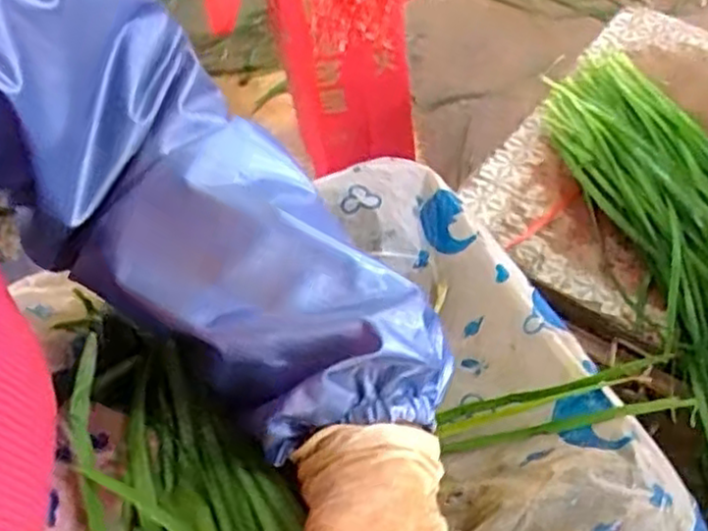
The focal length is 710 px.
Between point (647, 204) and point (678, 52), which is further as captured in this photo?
point (678, 52)

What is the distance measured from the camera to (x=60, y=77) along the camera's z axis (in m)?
0.271

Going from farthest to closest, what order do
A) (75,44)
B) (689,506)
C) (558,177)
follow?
(558,177) → (689,506) → (75,44)

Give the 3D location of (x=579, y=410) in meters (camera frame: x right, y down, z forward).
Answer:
(0.131, 0.084, 0.395)

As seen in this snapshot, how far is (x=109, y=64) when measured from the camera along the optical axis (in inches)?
12.06

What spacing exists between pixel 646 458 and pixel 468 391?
0.382 ft

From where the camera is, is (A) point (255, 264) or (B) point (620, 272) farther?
(B) point (620, 272)

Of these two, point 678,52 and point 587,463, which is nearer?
point 587,463

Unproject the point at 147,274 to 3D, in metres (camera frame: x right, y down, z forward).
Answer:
(-0.083, 0.005, 0.301)

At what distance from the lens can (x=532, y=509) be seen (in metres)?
0.333

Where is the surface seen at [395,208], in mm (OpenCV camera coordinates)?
(29, -36, 481)

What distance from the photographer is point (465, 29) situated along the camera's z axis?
1.272m

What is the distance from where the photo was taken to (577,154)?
2.304 feet

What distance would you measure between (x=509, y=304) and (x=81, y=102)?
26.7 centimetres

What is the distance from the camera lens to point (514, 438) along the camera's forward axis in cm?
39.9

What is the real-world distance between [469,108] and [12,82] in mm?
977

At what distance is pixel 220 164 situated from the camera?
1.028 feet

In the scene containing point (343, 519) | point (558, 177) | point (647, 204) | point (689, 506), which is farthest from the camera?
point (558, 177)

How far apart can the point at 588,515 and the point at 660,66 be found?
62.0 centimetres

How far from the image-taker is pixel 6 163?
276mm

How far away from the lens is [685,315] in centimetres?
61.0

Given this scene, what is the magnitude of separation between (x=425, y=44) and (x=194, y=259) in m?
1.054

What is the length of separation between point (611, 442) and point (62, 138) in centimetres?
29.7
